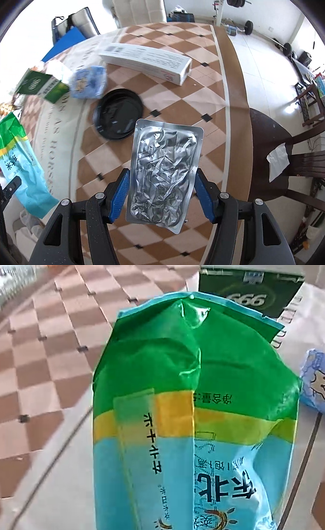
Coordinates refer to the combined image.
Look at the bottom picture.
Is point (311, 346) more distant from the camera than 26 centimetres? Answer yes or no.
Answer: Yes.
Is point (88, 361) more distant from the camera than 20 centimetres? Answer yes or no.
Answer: Yes.
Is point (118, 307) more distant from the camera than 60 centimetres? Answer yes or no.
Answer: No.
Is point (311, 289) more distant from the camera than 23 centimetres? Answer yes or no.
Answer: Yes.
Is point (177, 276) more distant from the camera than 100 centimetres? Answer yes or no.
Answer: No.
